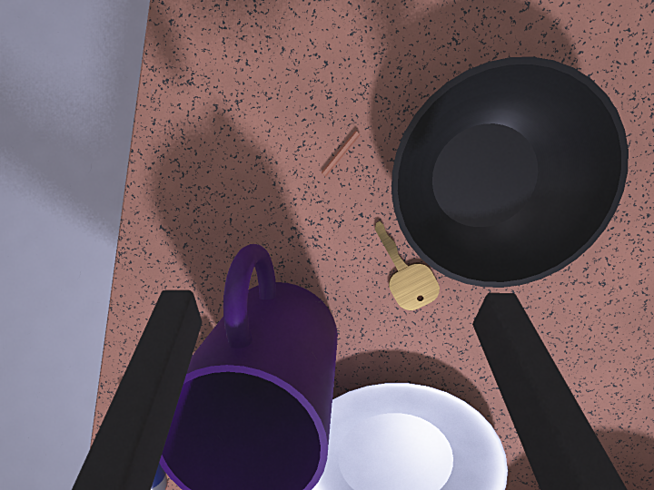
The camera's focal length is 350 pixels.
* **camera proximity the key near (408, 277) vs pixel (43, 485):** key near (408, 277)
* **camera proximity the bowl near (510, 171) vs the plate near (411, 442):** bowl
* **camera proximity the mug near (252, 411) vs pixel (569, 126):** pixel (569, 126)
* **camera proximity pixel (547, 247) vs pixel (608, 351):** pixel (547, 247)
* **pixel (483, 168) depth (from camera) (millimetres):** 194
* **range the bowl near (510, 171) to the plate near (411, 442) (millimetres):** 187
* **camera-to-pixel (139, 293) distance (millimetres):** 234
* **point-to-point distance pixel (569, 126)–the mug near (252, 411) (millimetres):** 230
